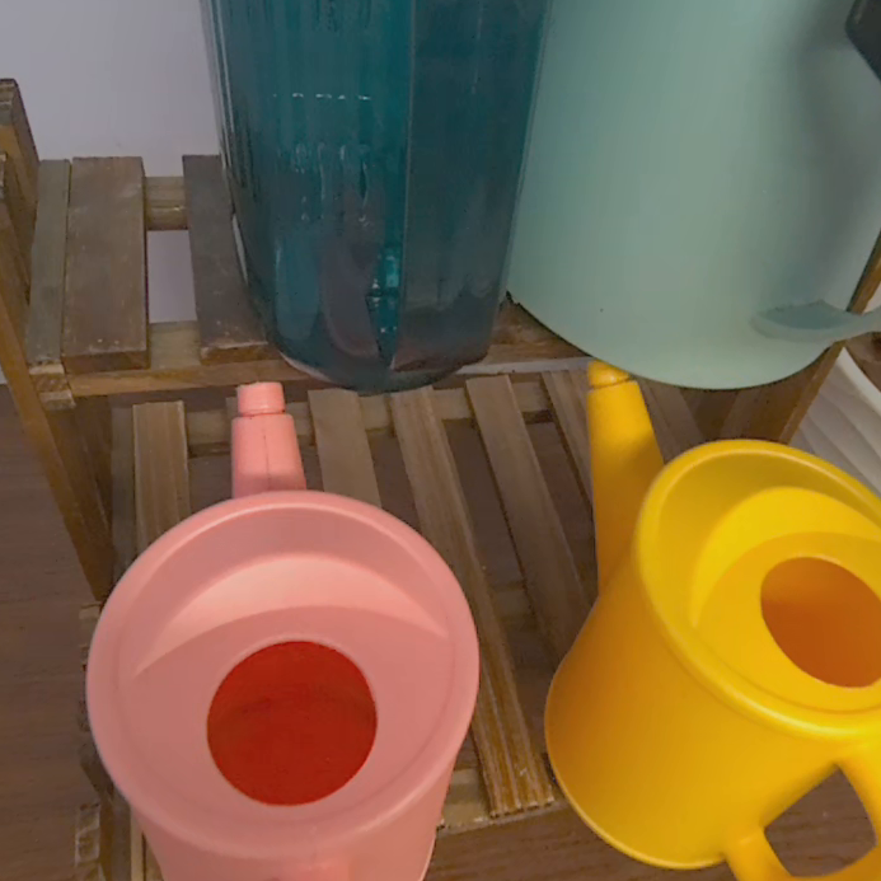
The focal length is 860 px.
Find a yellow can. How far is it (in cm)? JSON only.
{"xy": [750, 650], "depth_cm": 23.6}
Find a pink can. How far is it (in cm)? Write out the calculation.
Pixel: (286, 701)
Edge pixels: (86, 664), (447, 785)
Size in pixels = √((447 - 86)² + (785 - 664)²) = 381 px
Real size ≈ 9.3 cm
Depth = focal length · real size / size in pixels = 860 · 9.3 / 381 = 21.0 cm
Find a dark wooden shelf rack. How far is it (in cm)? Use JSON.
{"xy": [101, 266], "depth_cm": 28.1}
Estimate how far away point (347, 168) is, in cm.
21.3
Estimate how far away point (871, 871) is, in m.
0.248
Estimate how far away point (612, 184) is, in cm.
24.9
